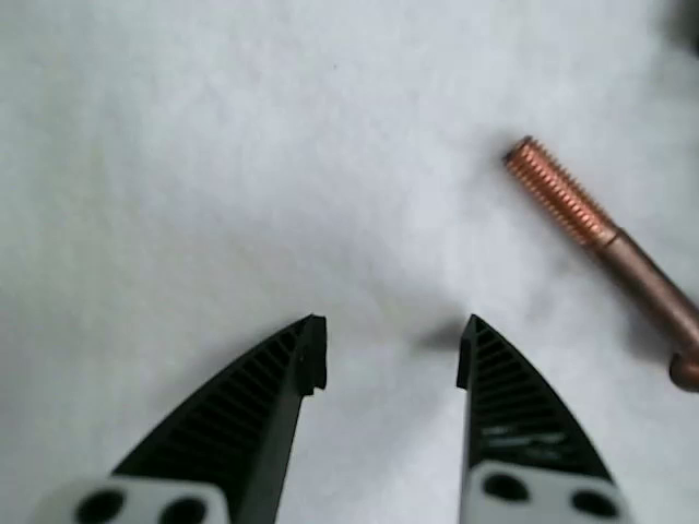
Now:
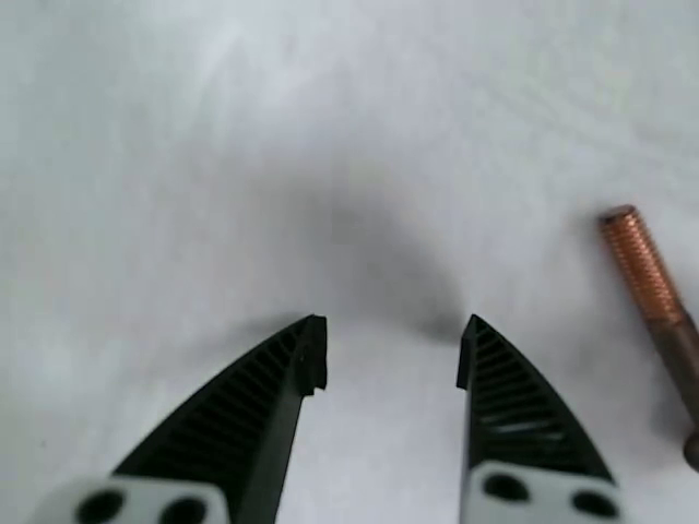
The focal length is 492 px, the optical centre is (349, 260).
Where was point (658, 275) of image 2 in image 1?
[574, 198]
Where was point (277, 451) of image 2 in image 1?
on the gripper
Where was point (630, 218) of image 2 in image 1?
[529, 148]
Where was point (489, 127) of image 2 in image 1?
[365, 97]
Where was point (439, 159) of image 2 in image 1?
[326, 144]
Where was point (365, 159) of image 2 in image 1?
[254, 164]
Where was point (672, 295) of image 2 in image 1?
[595, 214]
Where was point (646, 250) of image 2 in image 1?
[554, 176]
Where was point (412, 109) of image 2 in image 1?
[284, 103]
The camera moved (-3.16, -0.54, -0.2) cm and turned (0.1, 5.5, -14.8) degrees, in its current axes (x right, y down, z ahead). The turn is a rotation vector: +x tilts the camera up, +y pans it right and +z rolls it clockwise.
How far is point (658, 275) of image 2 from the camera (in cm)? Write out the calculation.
Same point in image 1: (574, 198)
Lens distortion: small
Corrected for the turn = (574, 198) rotated by (-0.1, -5.5, 14.8) degrees = (527, 253)
Parallax in x = 527 - 658 = -131 px
Pixels from centre = 527 - 349 = 178 px
Depth = (focal length × move right - pixels from centre × move ahead) / parallax = (492 × (-3.16) - 178 × (-0.2)) / (-131) = (-1554.72 - (-35.6)) / (-131) = -1519.12 / (-131) = 11.6 cm
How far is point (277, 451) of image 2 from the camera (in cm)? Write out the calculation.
Same point in image 1: it moves with the camera, so can't triangulate
Estimated depth ≈ 9.6 cm
